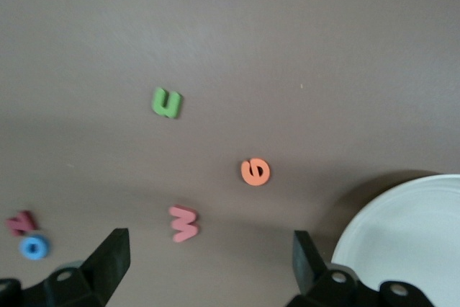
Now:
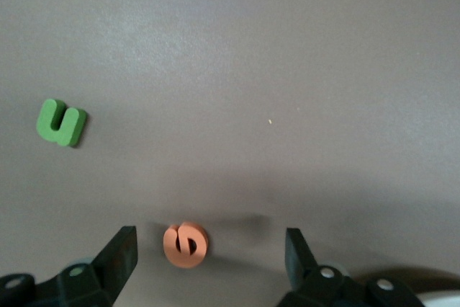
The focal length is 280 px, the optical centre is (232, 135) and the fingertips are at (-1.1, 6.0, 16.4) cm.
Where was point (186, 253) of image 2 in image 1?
[256, 175]
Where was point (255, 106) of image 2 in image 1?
[291, 77]
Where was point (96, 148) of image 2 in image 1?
[190, 119]
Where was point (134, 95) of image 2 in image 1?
[211, 80]
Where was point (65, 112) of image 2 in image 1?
[169, 96]
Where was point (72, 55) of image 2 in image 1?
[168, 58]
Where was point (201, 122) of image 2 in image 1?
[256, 92]
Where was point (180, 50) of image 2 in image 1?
[237, 46]
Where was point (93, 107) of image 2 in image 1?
[186, 91]
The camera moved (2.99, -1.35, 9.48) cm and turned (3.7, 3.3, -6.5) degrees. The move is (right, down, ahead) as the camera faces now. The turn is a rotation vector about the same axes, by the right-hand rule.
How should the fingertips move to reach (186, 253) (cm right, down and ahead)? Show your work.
Match in image 1: (256, 175)
Lens distortion: small
With the camera's turn undone = (256, 175) rotated by (-3.7, -3.3, 6.5) degrees = (234, 195)
Disparity in y = 195 - 253 = -58 px
Pixels from centre = 195 - 135 = 60 px
Depth = (focal length · move down - pixels from centre · move ahead) / disparity = (280 · (-1.35) - 60 · 9.48) / (-58) = (-378 - 568.8) / (-58) = -946.8 / (-58) = 16.3 cm
Right of the camera = (x - centre x) · depth / focal length = (186 - 232) · 16.3 / 280 = -2.7 cm
Down from the camera = (y - centre y) · depth / focal length = (253 - 135) · 16.3 / 280 = 6.9 cm
Offset = (right, down, depth) - fingertips = (-2.7, 6.9, 16.3) - (-1.1, 6.0, 16.4) = (-1.6, 0.9, -0.1) cm
If I closed now, would that point be between the fingertips? yes
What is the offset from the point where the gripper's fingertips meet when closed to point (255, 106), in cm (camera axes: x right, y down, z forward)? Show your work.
Match in image 1: (291, 77)
Lens distortion: small
With the camera's turn undone = (291, 77) rotated by (-3.7, -3.3, 6.5) degrees = (279, 102)
Disparity in x = 279 - 255 = 24 px
Pixels from centre = 279 - 232 = 47 px
Depth = (focal length · move right - pixels from centre · move ahead) / disparity = (280 · 2.99 - 47 · 9.48) / 24 = (837.2 - 445.56) / 24 = 391.64 / 24 = 16.3 cm
Right of the camera = (x - centre x) · depth / focal length = (255 - 232) · 16.3 / 280 = 1.3 cm
Down from the camera = (y - centre y) · depth / focal length = (106 - 135) · 16.3 / 280 = -1.7 cm
Offset = (right, down, depth) - fingertips = (1.3, -1.7, 16.3) - (-1.1, 6.0, 16.4) = (2.4, -7.7, -0.1) cm
If I closed now, would that point be between the fingertips? no
